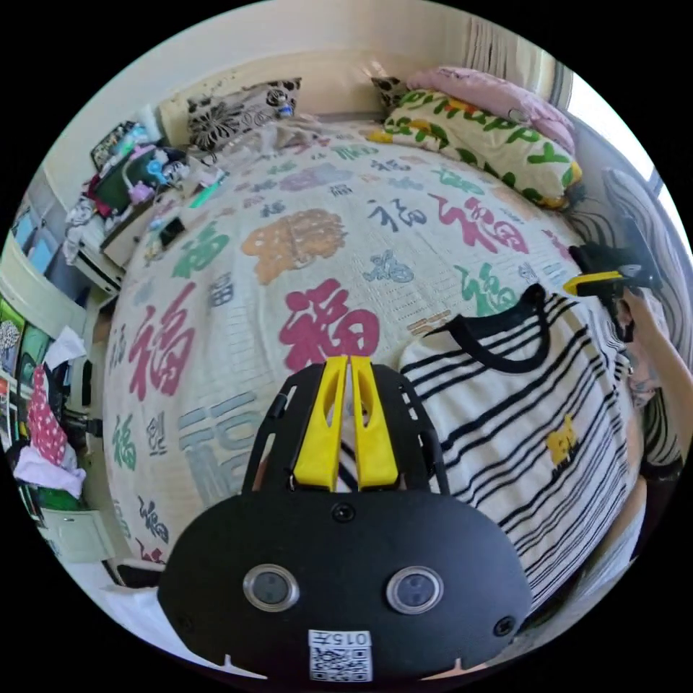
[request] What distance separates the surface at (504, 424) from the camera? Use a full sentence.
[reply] From the lens, the surface at (504, 424) is about 7.7 in away.
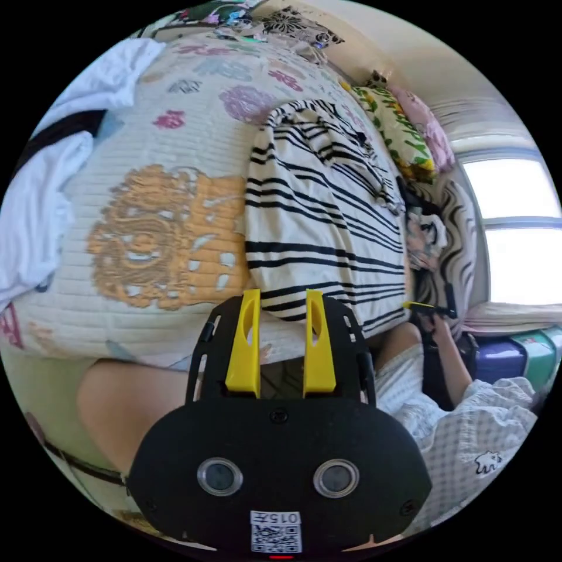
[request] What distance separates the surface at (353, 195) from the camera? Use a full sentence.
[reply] From the lens, the surface at (353, 195) is about 12.3 in away.
